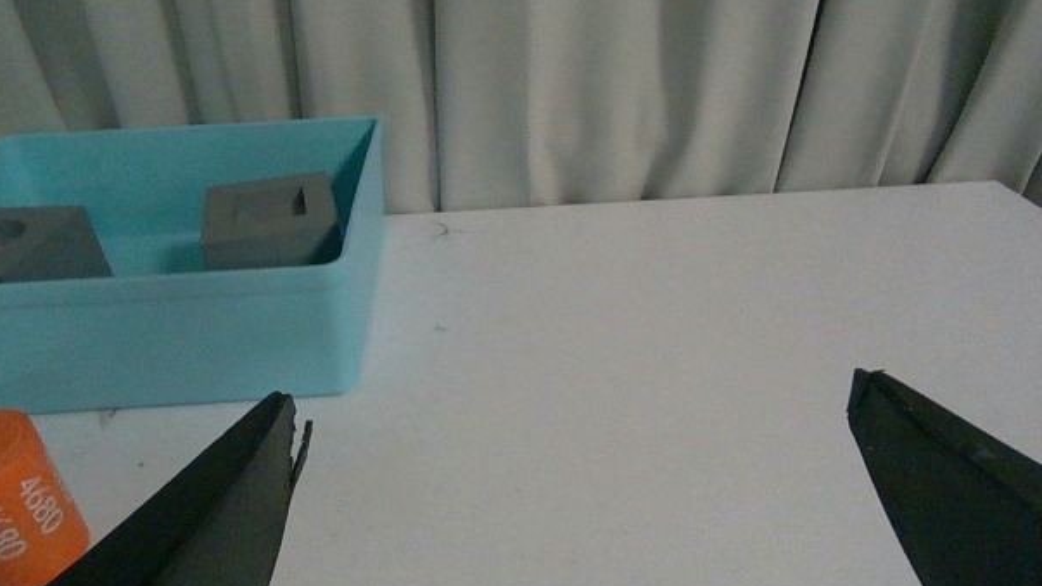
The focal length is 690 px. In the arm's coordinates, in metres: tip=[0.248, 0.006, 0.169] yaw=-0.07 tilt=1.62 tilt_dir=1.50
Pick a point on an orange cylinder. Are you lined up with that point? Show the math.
Orange cylinder: pixel (2, 500)
Going straight down, the gripper lands: below the picture
Offset right in the picture ≈ -0.227 m
Offset up in the picture ≈ 0.131 m
Picture right, in the arm's axes = (cos(yaw), sin(yaw)) = (cos(-0.07), sin(-0.07)) = (0.998, -0.070)
Picture up, in the arm's axes = (-sin(yaw), cos(yaw)) = (0.070, 0.998)
Move = offset right · picture right + offset up · picture up = -0.227 · (0.998, -0.070) + 0.131 · (0.070, 0.998) = (-0.217, 0.147) m
New position = tip + move = (0.248, 0.006) + (-0.217, 0.147) = (0.031, 0.153) m
Distance to move = √((-0.217)² + 0.147²) = 0.262 m
Lined up (within 0.02 m)? 0.262 ≥ 0.02, so no
